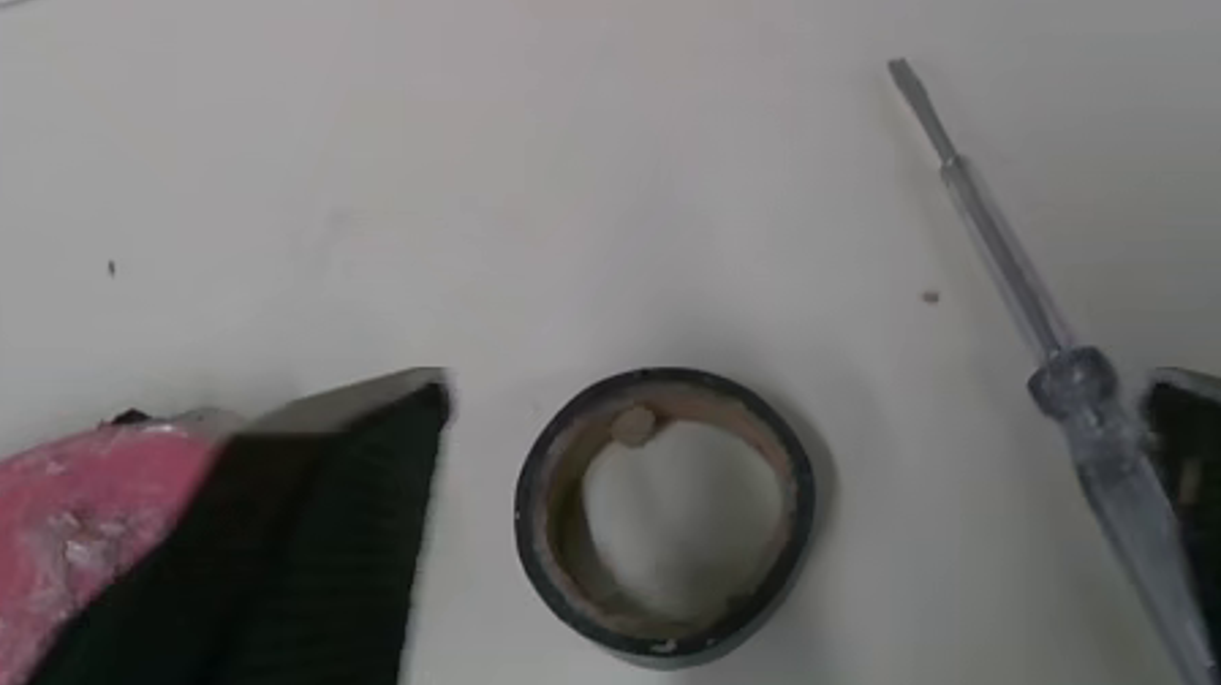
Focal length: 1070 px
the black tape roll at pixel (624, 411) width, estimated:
4.2 cm.
